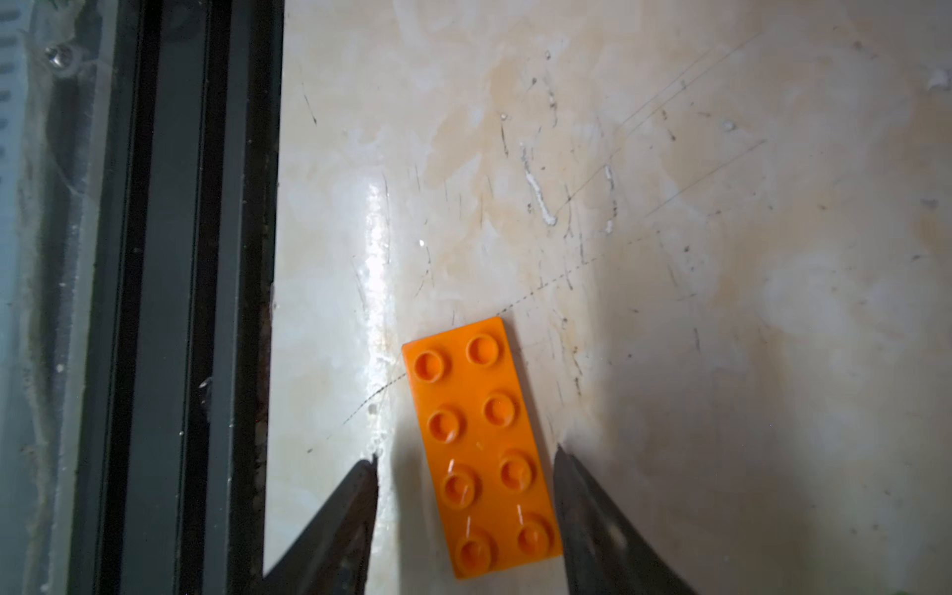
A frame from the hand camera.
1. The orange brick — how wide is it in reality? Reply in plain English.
Side to side, the width of the orange brick is about 3cm.
